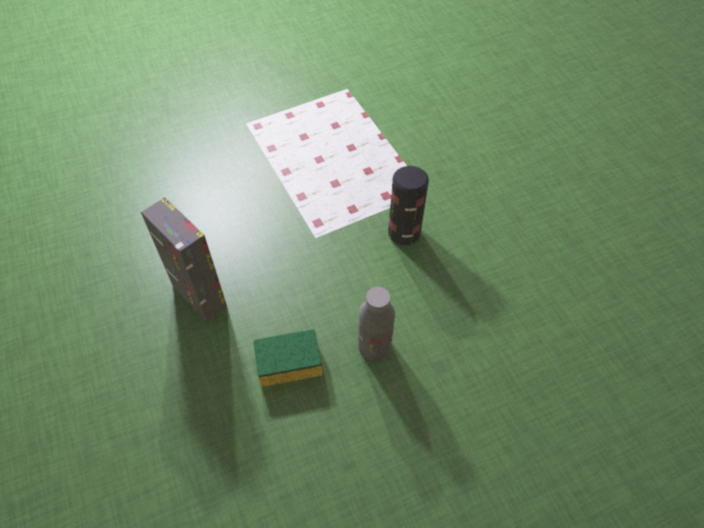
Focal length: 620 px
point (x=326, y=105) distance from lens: 46.7 inches
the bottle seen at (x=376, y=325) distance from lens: 31.6 inches
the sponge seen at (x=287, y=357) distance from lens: 33.3 inches
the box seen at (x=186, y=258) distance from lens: 31.0 inches
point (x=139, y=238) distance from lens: 39.6 inches
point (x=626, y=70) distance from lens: 49.0 inches
